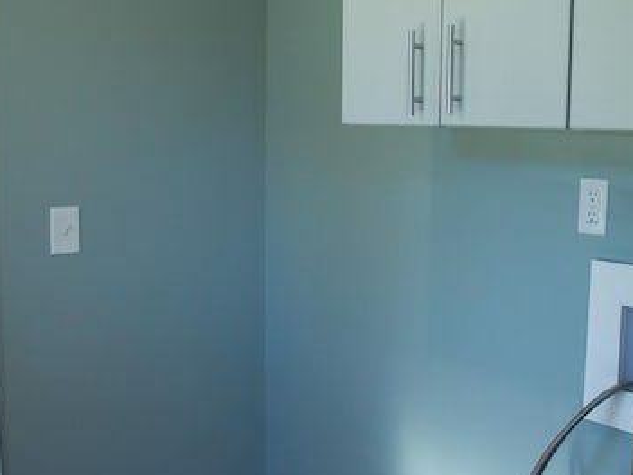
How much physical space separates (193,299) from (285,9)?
0.91m

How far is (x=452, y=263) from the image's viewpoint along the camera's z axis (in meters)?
2.56

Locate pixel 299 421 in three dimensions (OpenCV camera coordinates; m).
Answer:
(-0.05, 0.57, 3.15)

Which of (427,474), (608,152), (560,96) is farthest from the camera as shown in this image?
(427,474)

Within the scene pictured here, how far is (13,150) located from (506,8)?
4.66 ft

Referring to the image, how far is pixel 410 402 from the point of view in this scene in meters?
2.72

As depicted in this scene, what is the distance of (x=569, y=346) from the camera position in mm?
2256

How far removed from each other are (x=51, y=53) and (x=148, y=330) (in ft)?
2.75

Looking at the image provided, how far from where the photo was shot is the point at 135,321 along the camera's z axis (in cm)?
299

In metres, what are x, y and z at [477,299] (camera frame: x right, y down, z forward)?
(0.39, 0.15, 2.50)

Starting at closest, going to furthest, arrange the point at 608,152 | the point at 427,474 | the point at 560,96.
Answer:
the point at 560,96, the point at 608,152, the point at 427,474

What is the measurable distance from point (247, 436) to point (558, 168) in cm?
148

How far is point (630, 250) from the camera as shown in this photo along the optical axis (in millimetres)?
2118

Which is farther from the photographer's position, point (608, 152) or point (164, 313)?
point (164, 313)

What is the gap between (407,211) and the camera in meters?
2.70

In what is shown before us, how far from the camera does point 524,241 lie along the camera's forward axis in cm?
236

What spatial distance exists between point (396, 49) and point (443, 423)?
1.00 metres

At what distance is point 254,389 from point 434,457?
31.0 inches

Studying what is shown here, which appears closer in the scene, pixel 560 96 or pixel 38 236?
pixel 560 96

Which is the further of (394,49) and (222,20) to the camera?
(222,20)

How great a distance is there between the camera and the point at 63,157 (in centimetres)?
281

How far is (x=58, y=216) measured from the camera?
281cm

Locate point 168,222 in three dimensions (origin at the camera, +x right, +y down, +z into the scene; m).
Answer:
(-0.44, -0.04, 3.02)
